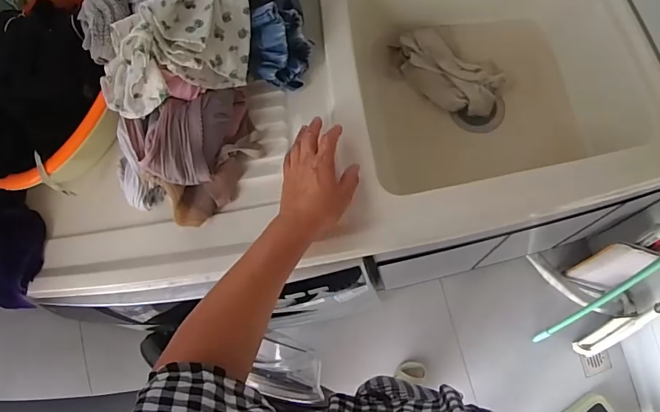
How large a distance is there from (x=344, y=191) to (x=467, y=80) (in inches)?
15.81

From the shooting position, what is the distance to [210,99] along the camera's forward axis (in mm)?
565

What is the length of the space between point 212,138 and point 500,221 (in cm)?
39.4

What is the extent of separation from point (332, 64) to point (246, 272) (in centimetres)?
33.9

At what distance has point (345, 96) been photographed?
24.29 inches

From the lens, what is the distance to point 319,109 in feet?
2.026

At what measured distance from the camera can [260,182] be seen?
1.960 ft

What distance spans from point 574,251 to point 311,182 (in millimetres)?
1086

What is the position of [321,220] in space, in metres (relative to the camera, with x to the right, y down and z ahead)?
(-0.009, 0.016, 0.503)

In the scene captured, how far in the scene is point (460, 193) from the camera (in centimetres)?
56.6

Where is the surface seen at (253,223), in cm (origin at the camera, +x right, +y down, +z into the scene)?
(-10.3, 2.5, 60.1)

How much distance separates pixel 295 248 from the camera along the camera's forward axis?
0.483 m

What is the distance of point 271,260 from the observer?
0.462m

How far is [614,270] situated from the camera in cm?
101.8

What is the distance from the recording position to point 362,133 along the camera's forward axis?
59.2 centimetres

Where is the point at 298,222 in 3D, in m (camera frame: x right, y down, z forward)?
(-0.034, 0.018, 0.490)

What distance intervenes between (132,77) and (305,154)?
237 millimetres
